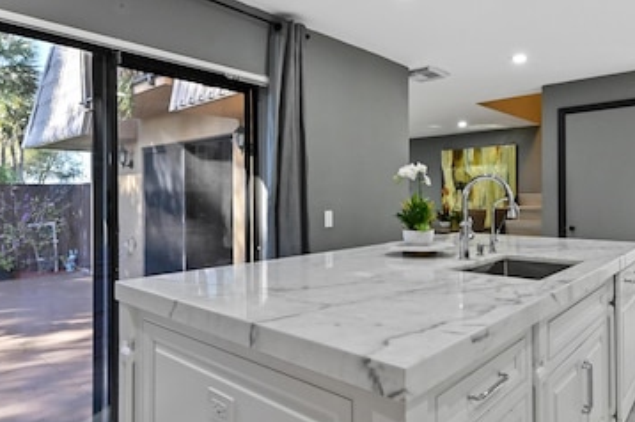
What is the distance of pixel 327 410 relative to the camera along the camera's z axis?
1.04 meters

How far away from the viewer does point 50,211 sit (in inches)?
93.7

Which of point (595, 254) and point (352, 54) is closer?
point (595, 254)

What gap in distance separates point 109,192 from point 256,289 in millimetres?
1311

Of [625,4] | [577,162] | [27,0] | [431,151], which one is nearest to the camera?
[27,0]

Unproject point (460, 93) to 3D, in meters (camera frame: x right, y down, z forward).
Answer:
(1.60, -1.30, 5.09)

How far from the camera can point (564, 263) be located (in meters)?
2.06

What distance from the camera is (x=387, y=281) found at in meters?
1.68

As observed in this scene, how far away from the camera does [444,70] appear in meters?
4.17

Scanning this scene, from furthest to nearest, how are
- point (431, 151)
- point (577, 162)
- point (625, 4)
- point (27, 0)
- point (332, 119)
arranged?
1. point (431, 151)
2. point (577, 162)
3. point (332, 119)
4. point (625, 4)
5. point (27, 0)

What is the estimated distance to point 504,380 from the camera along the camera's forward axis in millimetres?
1199

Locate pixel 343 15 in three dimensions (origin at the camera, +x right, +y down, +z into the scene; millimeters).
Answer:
(182, -1245, 3015)

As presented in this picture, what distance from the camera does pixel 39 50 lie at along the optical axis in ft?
7.67

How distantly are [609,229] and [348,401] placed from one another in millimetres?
4096

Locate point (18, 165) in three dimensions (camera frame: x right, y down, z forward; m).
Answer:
(-1.30, -0.20, 2.28)

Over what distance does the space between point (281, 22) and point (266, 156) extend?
866 mm

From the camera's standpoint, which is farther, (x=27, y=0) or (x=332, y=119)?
(x=332, y=119)

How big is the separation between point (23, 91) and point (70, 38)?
1.03ft

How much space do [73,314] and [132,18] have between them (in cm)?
149

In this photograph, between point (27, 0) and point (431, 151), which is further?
point (431, 151)

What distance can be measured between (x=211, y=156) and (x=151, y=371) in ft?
5.50

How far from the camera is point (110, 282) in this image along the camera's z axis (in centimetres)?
250

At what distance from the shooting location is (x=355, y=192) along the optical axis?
3.62 m
